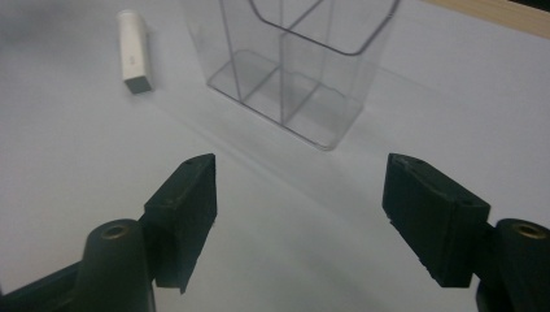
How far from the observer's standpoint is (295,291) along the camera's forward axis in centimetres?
15.9

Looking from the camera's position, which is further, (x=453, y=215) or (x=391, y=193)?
(x=391, y=193)

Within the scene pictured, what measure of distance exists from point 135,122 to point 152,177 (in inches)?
2.21

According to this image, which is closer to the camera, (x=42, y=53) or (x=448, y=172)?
(x=448, y=172)

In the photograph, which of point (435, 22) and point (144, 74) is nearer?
point (144, 74)

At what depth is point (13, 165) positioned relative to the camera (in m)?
0.206

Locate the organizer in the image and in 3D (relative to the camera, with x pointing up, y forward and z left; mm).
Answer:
(301,61), at (51, 153, -15)

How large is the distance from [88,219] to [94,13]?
255 millimetres

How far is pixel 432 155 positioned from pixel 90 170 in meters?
0.249

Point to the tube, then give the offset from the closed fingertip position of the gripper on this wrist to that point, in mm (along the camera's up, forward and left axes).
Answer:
[134,52], offset (95, 128, 129)

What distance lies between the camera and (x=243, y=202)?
0.620ft

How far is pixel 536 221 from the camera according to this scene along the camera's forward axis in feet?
0.579

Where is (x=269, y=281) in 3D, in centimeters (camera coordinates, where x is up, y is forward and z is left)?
(-7.2, 16.2, 0.3)

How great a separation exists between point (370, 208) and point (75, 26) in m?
0.349

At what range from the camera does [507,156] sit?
0.202m

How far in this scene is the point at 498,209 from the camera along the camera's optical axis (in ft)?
0.595

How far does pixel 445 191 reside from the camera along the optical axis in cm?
7.2

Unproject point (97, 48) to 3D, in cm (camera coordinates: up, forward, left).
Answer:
(10.7, 28.0, 17.7)

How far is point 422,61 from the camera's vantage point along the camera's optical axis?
0.258 metres
